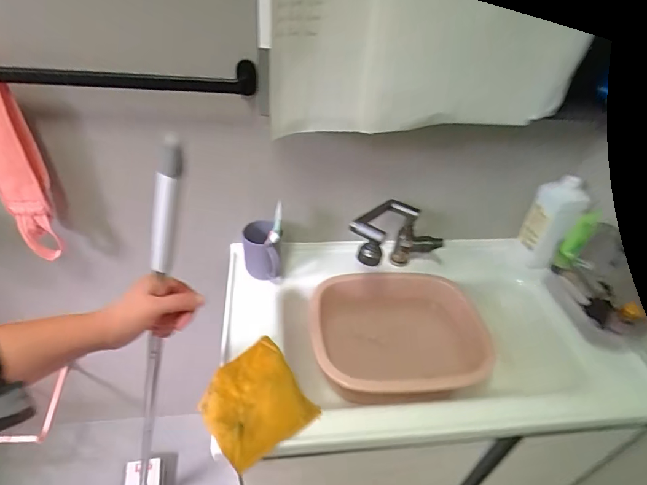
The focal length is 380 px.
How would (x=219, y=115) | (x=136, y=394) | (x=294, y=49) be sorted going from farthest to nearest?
(x=136, y=394)
(x=219, y=115)
(x=294, y=49)

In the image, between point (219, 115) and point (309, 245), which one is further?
point (309, 245)

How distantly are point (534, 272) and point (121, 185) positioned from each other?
93.9cm

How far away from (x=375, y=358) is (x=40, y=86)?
76.2 cm

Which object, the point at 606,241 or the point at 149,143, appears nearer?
the point at 149,143

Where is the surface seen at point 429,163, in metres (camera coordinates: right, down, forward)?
(0.214, -0.159, 0.768)

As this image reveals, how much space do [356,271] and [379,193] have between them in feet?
0.596

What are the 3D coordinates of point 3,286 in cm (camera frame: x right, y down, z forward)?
(-81.1, 11.1, 97.2)

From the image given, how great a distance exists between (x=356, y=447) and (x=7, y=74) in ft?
2.606

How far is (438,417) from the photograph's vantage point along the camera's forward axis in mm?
627

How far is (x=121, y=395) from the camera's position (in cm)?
121.9

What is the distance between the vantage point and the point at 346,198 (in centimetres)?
84.6

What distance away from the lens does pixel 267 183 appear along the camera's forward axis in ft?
2.631

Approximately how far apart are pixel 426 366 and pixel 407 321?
0.103 metres

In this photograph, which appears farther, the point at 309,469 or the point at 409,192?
the point at 409,192

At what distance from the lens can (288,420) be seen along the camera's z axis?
59.5cm

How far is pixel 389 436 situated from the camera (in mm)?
604

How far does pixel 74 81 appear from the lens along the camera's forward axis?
0.593 meters

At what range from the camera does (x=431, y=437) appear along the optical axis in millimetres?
620

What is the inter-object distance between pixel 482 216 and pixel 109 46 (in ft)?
2.707

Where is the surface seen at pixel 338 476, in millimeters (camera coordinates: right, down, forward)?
(29, 459, 750)

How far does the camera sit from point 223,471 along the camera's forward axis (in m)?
1.260

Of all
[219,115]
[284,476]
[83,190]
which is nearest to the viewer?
[219,115]
